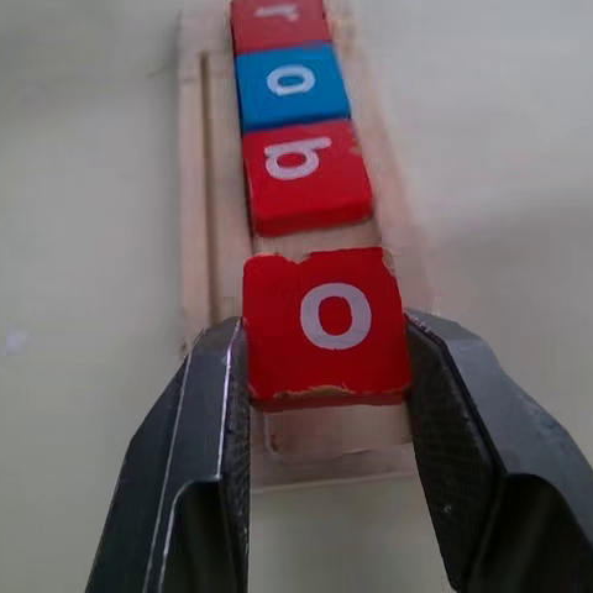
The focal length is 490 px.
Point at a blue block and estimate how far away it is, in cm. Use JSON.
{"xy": [292, 85], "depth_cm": 13.5}
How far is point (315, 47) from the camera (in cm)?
14.3
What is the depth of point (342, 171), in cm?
12.0
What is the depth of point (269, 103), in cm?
13.3
